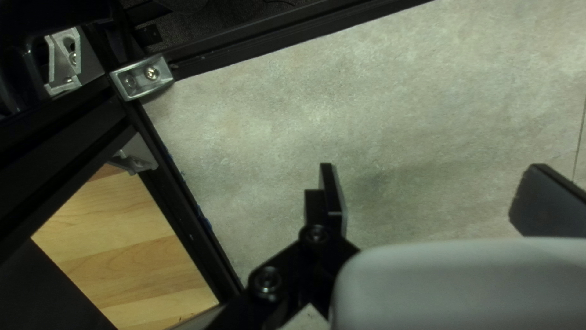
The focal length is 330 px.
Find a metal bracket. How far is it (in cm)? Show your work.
Location: (143, 77)
Endpoints: (117, 87), (168, 67)
Size in pixels = √((168 - 117)² + (87 - 67)²) = 55 px
Physical size ≈ 3.4 cm
Depth = focal length × physical size / size in pixels = 330 × 3.4 / 55 = 20.4 cm
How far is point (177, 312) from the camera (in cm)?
35.0
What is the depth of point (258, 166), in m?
0.258
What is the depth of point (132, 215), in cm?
28.1
